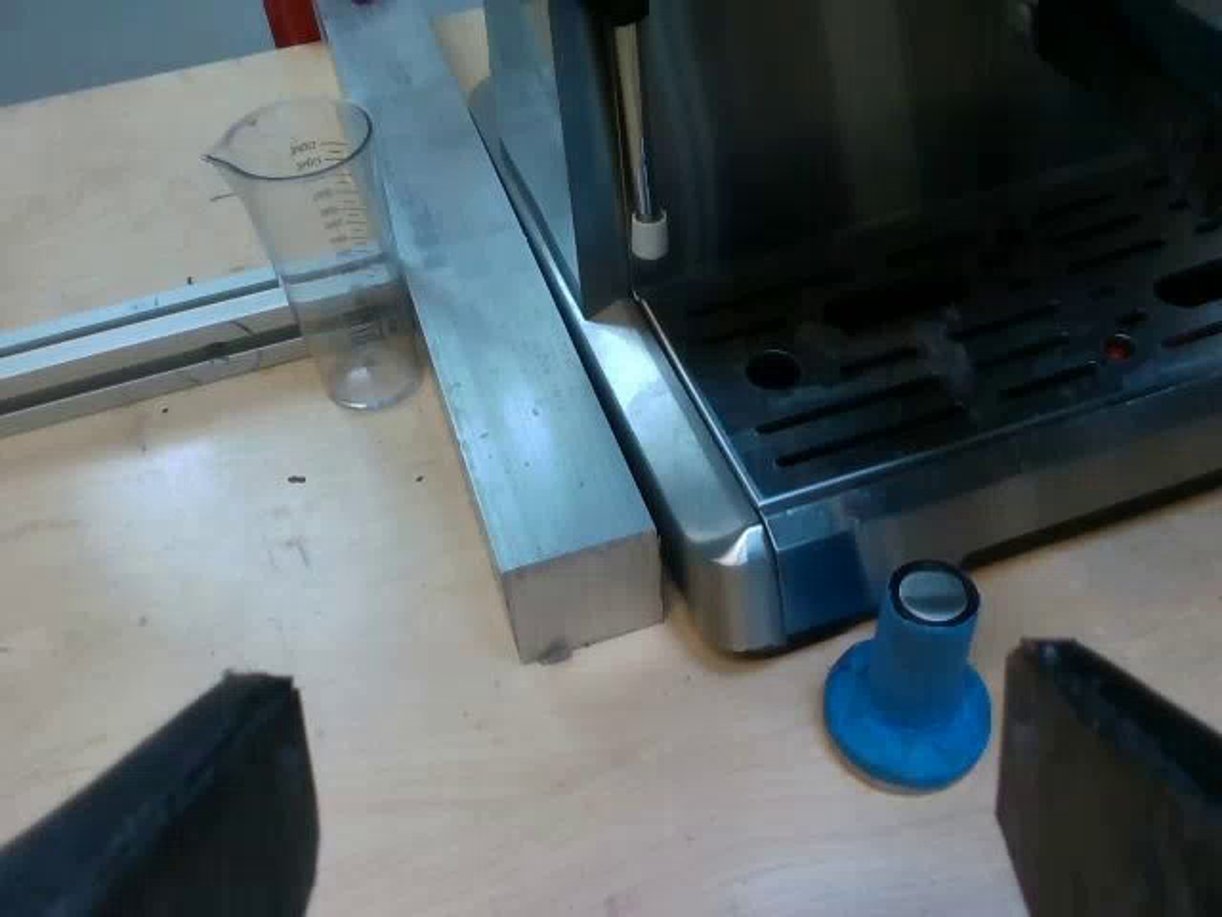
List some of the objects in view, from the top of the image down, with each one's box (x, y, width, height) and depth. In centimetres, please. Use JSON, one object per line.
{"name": "silver espresso machine", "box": [472, 0, 750, 653], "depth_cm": 42.1}
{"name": "metal rectangular bar", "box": [317, 0, 346, 661], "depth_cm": 35.8}
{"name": "clear plastic measuring cup", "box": [204, 97, 218, 312], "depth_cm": 44.0}
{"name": "metal rectangular bar", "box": [0, 267, 307, 169], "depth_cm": 47.7}
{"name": "blue tamper", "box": [825, 562, 166, 229], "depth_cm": 33.7}

